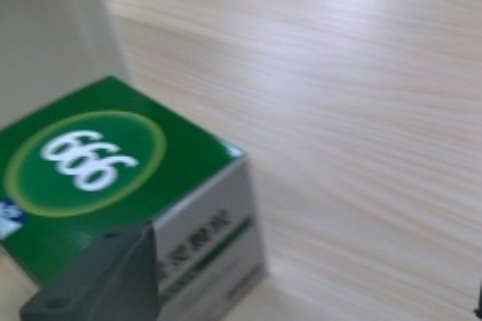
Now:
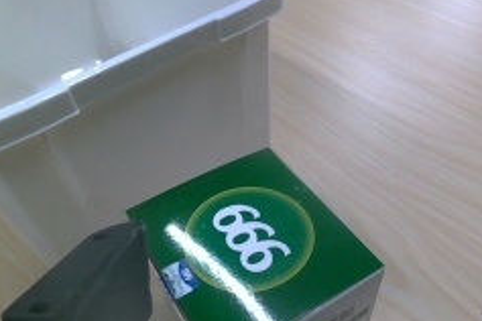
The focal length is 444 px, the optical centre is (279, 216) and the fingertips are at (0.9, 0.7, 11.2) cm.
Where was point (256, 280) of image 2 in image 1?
[95, 198]
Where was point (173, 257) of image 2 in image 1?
out of view
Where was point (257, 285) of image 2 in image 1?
[96, 203]
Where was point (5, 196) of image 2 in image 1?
out of view
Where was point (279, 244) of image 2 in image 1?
[123, 158]
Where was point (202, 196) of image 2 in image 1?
[29, 132]
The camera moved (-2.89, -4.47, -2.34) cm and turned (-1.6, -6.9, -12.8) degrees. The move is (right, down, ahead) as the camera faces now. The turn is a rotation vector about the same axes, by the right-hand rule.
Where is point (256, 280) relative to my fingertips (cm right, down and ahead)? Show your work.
Match in image 1: (95, 198)
Lens distortion: small
With the camera's turn undone = (95, 198) rotated by (1.6, 6.9, 12.8) degrees = (164, 154)
Disparity in y = 154 − 280 = -126 px
Pixels from centre = 154 − 216 = -62 px
Depth = (focal length × move down − pixels from centre × move ahead) ÷ disparity = (444 × (-4.47) − (-62) × (-2.34)) ÷ (-126) = (-1984.68 − 145.08) ÷ (-126) = -2129.76 ÷ (-126) = 16.9 cm
Right of the camera = (x − centre x) × depth ÷ focal length = (256 − 279) × 16.9 ÷ 444 = -0.9 cm
Down from the camera = (y − centre y) × depth ÷ focal length = (280 − 216) × 16.9 ÷ 444 = 2.4 cm
From the fingertips = (right, down, depth) − fingertips = (-0.9, 2.4, 16.9) − (0.9, 0.7, 11.2) = (-1.8, 1.7, 5.7) cm
Between the fingers? no
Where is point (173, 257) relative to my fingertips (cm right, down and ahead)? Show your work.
Match in image 1: out of view, so can't triangulate
Depth ≈ 17.7 cm
Right of the camera = (x − centre x) × depth ÷ focal length = (173 − 279) × 17.7 ÷ 444 = -4.2 cm
Down from the camera = (y − centre y) × depth ÷ focal length = (257 − 216) × 17.7 ÷ 444 = 1.6 cm
From the fingertips = (right, down, depth) − fingertips = (-4.2, 1.6, 17.7) − (0.9, 0.7, 11.2) = (-5.1, 0.9, 6.5) cm
Between the fingers? no
